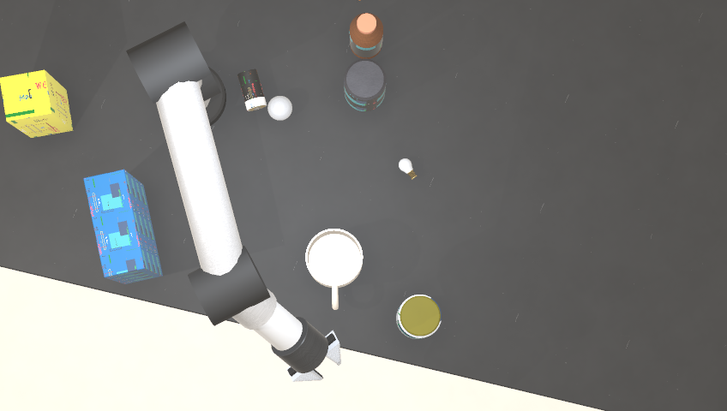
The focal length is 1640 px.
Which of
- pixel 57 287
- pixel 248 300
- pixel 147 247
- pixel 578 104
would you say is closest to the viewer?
pixel 248 300

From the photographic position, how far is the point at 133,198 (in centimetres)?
246.0

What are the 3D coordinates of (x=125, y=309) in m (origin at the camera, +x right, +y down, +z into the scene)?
(-0.485, 0.212, 3.337)

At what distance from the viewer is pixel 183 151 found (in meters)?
2.242

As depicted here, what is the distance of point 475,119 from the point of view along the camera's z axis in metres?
2.658

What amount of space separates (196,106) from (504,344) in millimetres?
696

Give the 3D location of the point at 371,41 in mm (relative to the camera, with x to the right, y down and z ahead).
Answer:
(13, -255, 2546)

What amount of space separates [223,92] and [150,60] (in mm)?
428

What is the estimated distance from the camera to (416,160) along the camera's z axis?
8.700 feet

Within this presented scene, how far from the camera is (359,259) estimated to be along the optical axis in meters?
2.632

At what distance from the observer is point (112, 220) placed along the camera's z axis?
2.417 m

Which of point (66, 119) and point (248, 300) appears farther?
point (66, 119)

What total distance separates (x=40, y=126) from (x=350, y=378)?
1021mm

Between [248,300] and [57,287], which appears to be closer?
[248,300]

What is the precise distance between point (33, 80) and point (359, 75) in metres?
0.496

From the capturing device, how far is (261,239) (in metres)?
2.639

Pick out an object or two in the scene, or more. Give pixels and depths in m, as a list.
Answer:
- can (364, 85): 2.539 m
- bulb (407, 168): 2.631 m

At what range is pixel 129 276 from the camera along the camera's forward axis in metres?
2.506
